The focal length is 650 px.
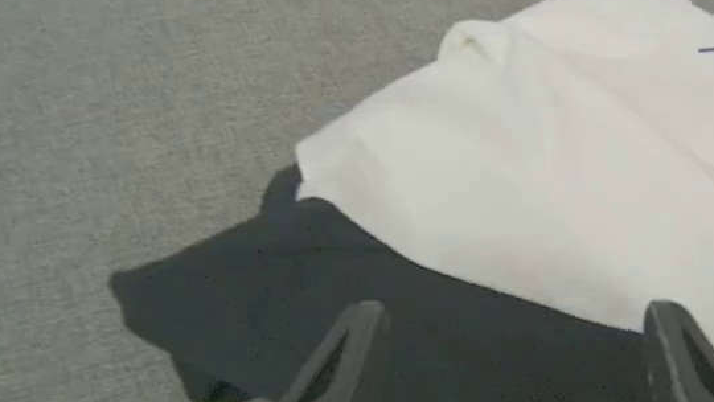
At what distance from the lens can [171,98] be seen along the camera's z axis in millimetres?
235

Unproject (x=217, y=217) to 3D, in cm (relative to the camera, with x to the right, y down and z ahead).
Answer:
(-3.9, 0.5, 20.7)

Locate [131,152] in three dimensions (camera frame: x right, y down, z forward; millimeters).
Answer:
(-65, -14, 220)

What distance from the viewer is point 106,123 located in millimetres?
228

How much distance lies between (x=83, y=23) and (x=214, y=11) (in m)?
0.042

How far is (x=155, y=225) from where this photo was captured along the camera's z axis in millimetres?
204

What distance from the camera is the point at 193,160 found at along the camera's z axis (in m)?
0.219

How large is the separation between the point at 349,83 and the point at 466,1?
0.074m

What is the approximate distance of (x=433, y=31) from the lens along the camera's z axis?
0.870 ft

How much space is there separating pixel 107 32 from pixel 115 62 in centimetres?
1.7

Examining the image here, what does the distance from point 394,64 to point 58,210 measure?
0.381 ft

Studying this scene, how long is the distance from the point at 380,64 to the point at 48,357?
5.45 inches

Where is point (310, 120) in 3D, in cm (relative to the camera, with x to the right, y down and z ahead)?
(-1.5, -2.6, 23.1)

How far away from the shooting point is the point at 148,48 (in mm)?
251

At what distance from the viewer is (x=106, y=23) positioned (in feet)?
0.849

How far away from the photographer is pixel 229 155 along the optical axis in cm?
22.1

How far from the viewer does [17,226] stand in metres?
0.203
